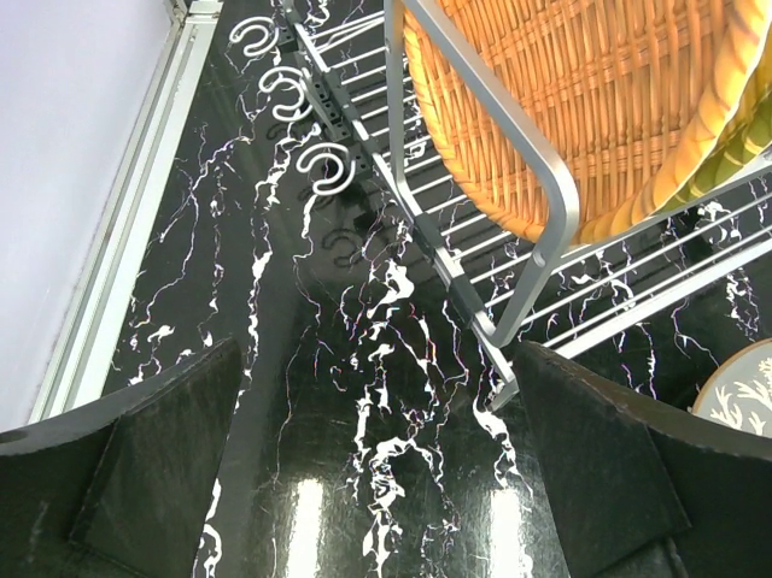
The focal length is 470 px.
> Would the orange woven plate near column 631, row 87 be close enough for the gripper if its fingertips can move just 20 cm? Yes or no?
Yes.
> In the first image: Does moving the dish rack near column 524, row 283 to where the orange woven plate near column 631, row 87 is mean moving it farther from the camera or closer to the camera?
closer
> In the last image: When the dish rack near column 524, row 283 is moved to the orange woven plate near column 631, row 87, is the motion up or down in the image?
up
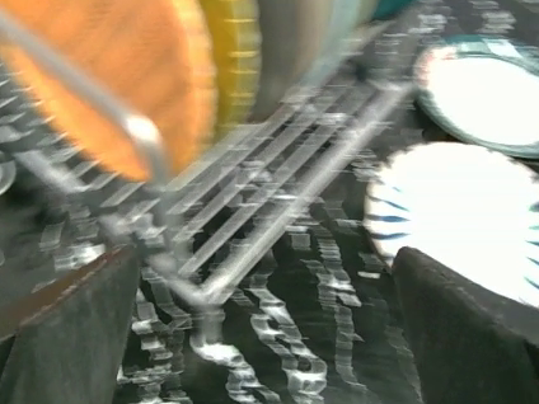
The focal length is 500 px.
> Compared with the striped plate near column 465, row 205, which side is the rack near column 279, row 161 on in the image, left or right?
left
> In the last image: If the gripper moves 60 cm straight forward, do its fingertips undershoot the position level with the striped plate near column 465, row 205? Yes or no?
No.
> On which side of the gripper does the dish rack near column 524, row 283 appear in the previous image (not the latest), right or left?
right
